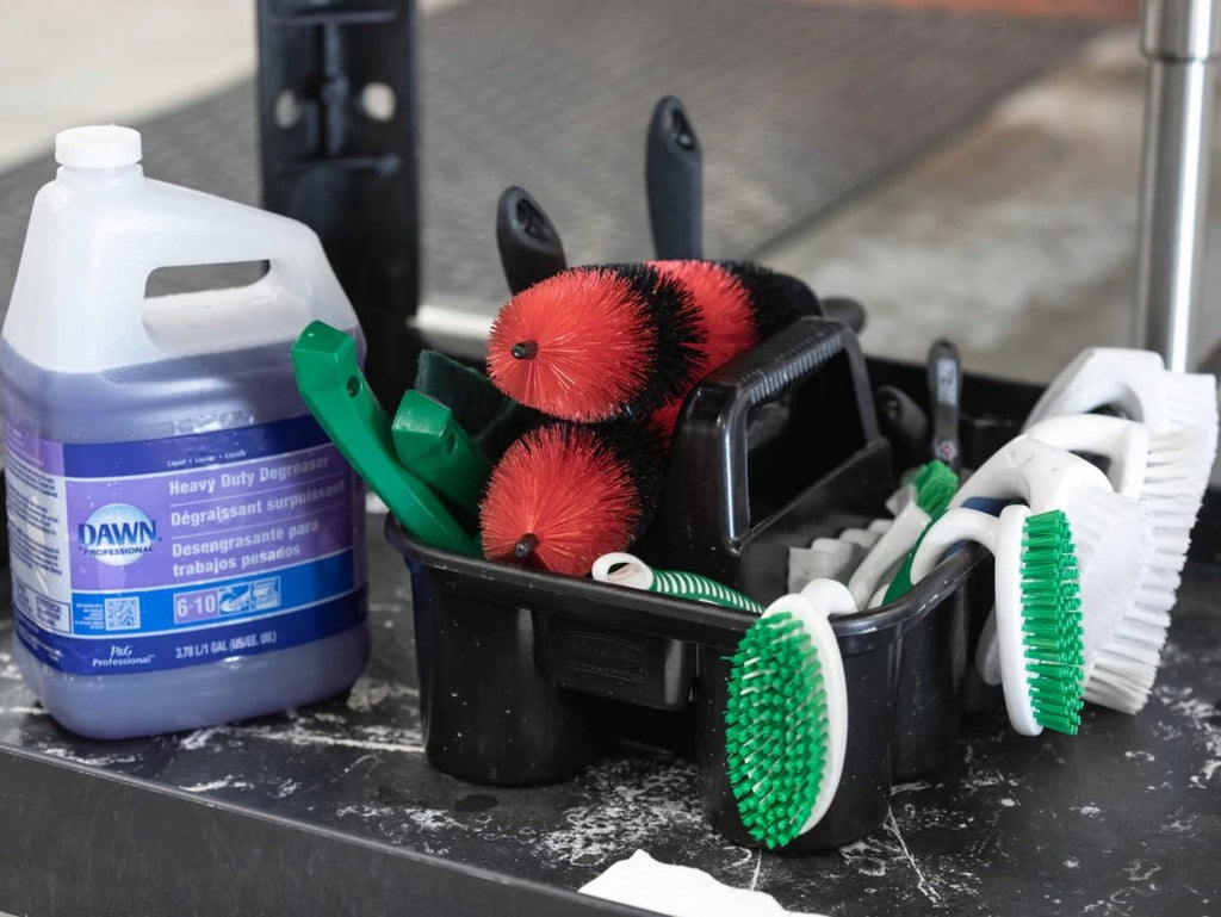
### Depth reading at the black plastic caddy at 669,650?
It's roughly 1.33 m from the lens.

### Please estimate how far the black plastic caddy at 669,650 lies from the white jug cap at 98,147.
0.38 m or so.

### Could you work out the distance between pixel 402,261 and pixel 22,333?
It's about 0.50 m.

